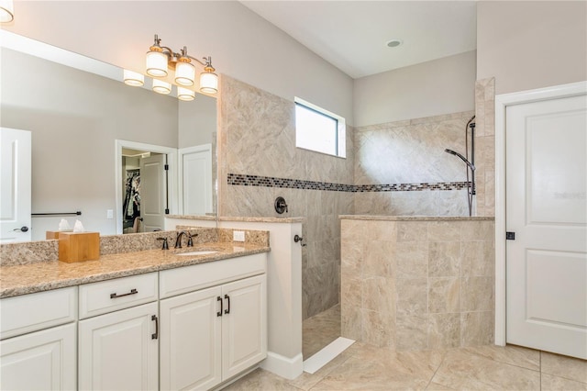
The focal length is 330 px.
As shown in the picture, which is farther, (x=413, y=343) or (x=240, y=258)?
(x=413, y=343)

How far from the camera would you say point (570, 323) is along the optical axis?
8.40 ft

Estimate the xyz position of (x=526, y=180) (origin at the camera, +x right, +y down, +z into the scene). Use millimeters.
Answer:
(1939, -126, 2738)

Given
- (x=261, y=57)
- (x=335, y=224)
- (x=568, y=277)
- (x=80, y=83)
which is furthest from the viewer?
(x=335, y=224)

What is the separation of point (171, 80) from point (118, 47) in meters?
0.39

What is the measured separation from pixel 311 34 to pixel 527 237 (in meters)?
2.80

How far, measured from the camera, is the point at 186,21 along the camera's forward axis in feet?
8.31

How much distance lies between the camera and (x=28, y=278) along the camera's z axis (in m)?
1.41

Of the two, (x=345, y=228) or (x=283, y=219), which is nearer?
(x=283, y=219)

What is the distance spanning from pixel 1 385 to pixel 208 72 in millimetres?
2157

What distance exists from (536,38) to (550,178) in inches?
45.2

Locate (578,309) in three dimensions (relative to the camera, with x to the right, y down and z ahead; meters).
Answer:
(2.19, 0.88, 2.54)

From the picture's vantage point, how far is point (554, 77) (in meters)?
2.61

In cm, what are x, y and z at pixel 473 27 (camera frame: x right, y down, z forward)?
(183, -171, 335)

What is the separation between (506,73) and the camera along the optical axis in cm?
280

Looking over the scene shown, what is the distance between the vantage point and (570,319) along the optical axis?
256cm

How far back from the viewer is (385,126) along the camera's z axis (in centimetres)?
441

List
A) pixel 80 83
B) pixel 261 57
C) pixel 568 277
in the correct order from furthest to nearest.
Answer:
pixel 261 57, pixel 568 277, pixel 80 83

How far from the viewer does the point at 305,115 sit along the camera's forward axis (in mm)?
3963

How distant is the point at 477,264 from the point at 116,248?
109 inches

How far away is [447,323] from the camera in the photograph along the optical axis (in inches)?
107

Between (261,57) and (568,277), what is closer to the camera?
(568,277)

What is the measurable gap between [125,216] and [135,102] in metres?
0.77
